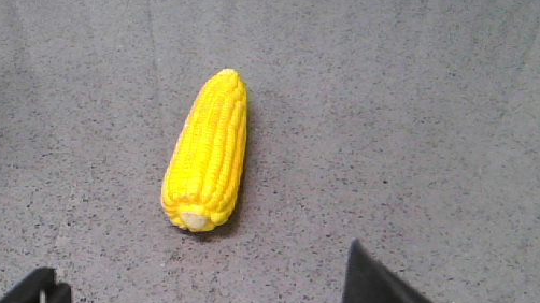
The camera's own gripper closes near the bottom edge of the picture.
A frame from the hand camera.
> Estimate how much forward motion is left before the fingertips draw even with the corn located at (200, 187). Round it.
21 cm.
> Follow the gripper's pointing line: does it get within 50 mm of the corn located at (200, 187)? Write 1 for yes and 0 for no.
0
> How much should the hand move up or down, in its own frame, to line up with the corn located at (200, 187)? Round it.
7 cm down.
